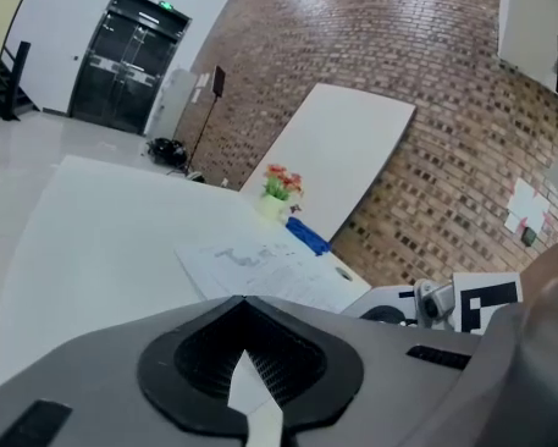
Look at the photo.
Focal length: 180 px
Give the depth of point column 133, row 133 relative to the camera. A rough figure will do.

Close to 136in.

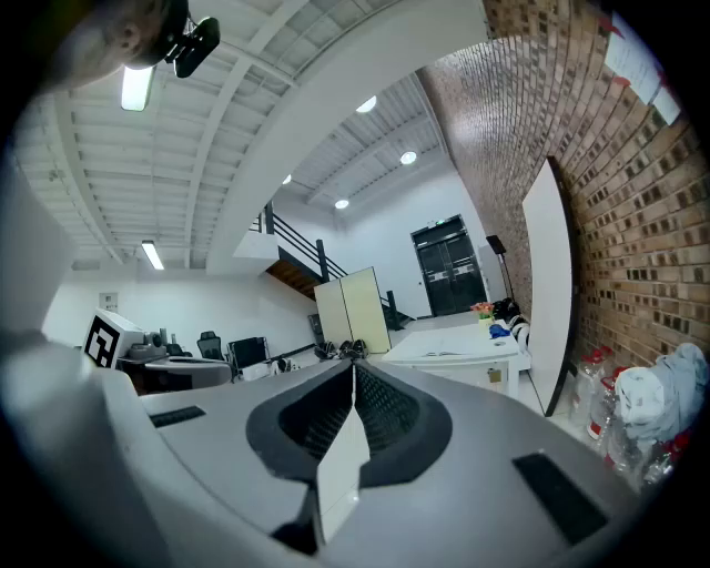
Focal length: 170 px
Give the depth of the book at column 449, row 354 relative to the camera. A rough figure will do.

Close to 32in.

